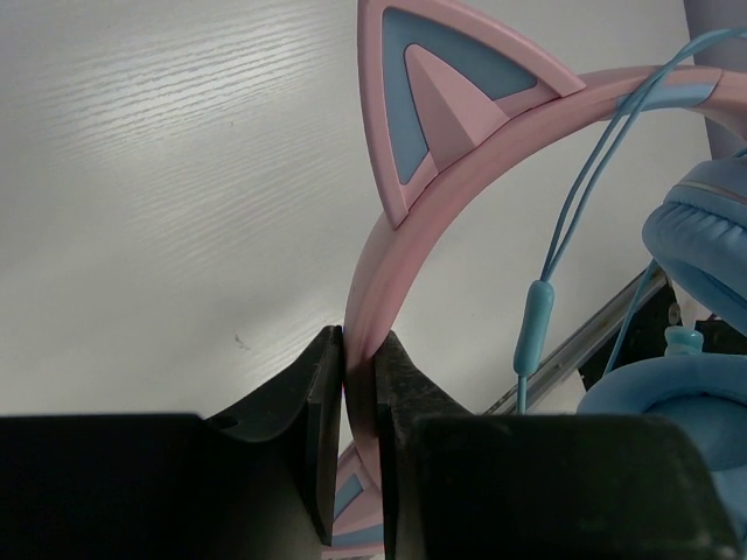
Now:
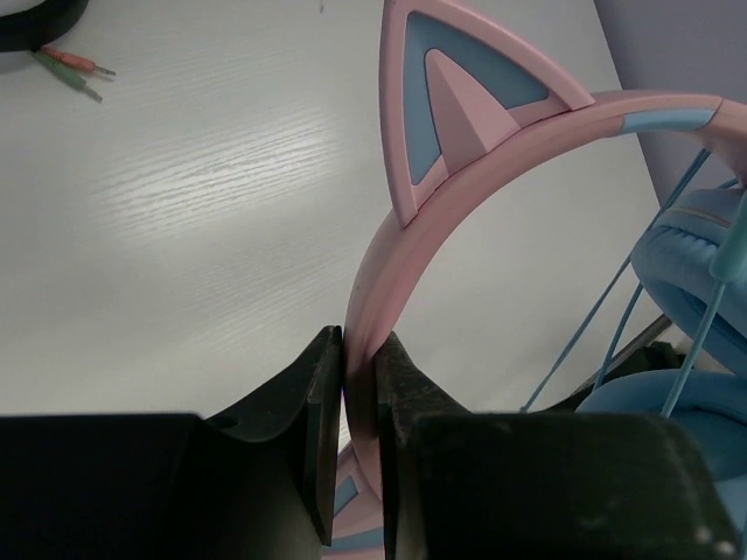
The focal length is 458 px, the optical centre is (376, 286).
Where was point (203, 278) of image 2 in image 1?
[160, 177]
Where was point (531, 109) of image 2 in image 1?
moved
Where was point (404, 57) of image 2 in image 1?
moved
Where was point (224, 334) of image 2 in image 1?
[193, 250]
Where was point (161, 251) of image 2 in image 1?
[99, 140]
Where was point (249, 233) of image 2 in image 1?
[217, 119]
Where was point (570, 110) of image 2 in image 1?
moved
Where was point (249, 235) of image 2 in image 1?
[217, 120]
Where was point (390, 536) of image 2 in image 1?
on the gripper
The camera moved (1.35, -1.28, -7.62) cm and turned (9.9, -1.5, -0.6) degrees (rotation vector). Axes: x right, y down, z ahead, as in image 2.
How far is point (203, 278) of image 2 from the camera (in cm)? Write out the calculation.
Same point in image 1: (160, 177)
Lens distortion: small
Without the rotation = (160, 177) rotated by (-9.9, 1.5, 0.6) degrees = (180, 257)
Parallax in x = 180 − 203 = -23 px
Pixels from centre = 180 − 376 = -196 px
Depth = (focal length × move right − pixels from centre × move ahead) ÷ parallax = (458 × 1.35 − (-196) × (-7.62)) ÷ (-23) = (618.3 − 1493.52) ÷ (-23) = -875.22 ÷ (-23) = 38.1 cm
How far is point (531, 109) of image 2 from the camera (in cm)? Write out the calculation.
Same point in image 1: it moved, so can't triangulate
Estimated depth ≈ 10.3 cm
